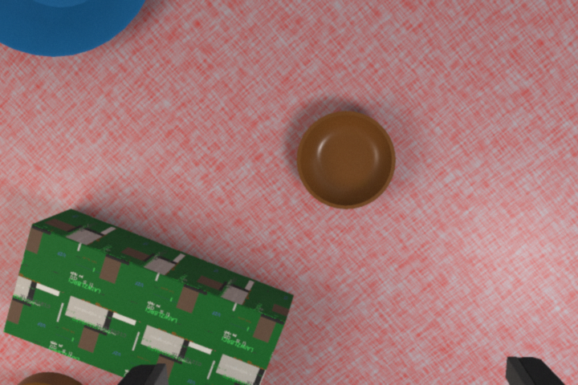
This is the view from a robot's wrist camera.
gripper translation to the point at [131, 34] (centimetres): 16.0 left; 8.5 up; 32.2 forward
jaw tips to the bowl at [346, 160] forward along the gripper's axis (centimetres): 30.4
claw alignment to the point at [418, 384] (centimetres): 7.8 right; 21.6 down
remaining stroke from the jaw tips to the box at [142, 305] (centimetres): 25.9
the point at [418, 384] offset from fingertips along pointing direction (centimetres): 29.5
the point at [341, 362] forward separation from the jaw tips along the gripper's pointing direction (centimetres): 29.9
